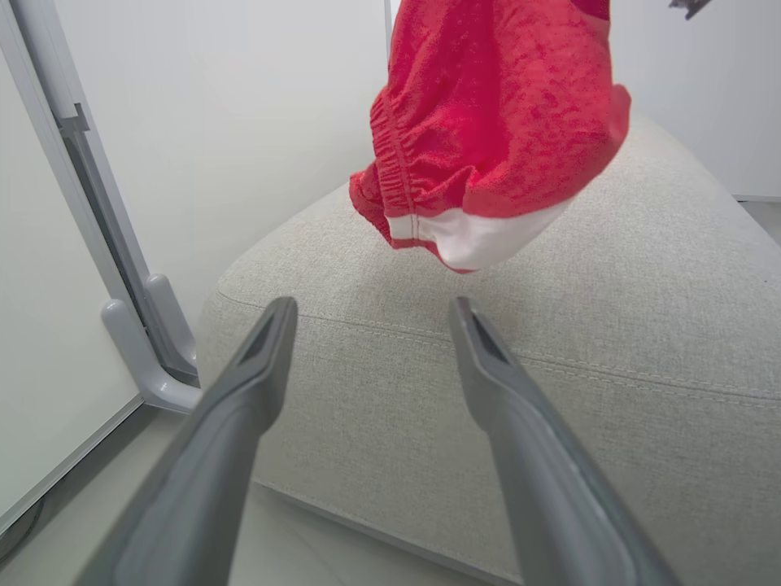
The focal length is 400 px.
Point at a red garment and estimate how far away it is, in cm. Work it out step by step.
Location: (502, 108)
Opposite edges: (373, 135), (625, 135)
Size in the image = 625 - 373 = 252 px
Physical size: about 11.6 cm
Distance = focal length * physical size / size in the image = 400 * 11.6 / 252 = 18.4 cm
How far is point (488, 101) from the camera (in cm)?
18.8
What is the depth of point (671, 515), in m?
0.239
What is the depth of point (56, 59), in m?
0.468
